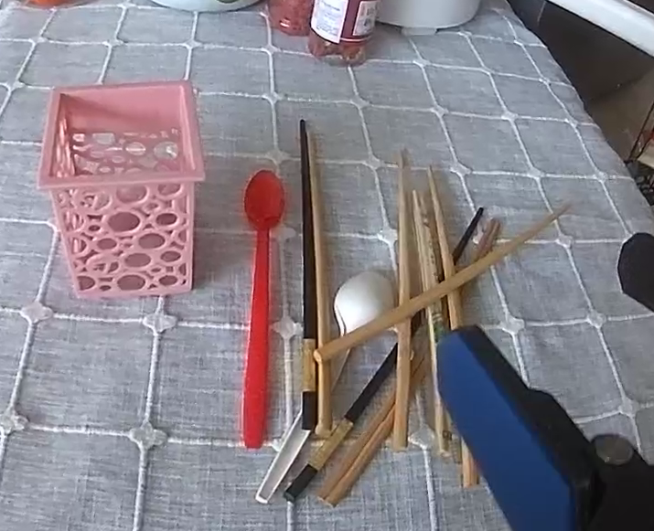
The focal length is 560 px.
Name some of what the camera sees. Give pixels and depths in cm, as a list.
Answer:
- grey checked tablecloth (134, 513): 23.5 cm
- white spoon (362, 300): 32.5 cm
- red spoon (259, 293): 31.9 cm
- pink perforated holder (126, 188): 24.3 cm

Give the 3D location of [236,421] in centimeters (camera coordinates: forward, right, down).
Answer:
(27.8, -4.3, 8.1)

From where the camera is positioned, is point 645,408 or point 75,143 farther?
point 645,408

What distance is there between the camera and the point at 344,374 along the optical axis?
307mm

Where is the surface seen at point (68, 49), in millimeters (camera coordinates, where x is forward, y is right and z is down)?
(429, -224, -188)

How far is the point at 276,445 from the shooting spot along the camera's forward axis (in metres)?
0.273

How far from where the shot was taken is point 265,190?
0.369 metres

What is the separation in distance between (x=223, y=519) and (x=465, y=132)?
353 mm

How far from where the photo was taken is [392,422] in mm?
291

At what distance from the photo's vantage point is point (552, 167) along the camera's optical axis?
1.481 ft

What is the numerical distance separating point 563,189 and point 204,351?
1.035 ft

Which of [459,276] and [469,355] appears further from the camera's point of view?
[459,276]

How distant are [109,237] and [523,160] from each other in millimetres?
339

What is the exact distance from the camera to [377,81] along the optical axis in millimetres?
478

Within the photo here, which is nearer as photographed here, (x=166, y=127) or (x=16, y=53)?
(x=166, y=127)

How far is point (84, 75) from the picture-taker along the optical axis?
0.412 m

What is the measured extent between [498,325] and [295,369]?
5.22 inches

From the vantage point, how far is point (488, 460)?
0.098 metres
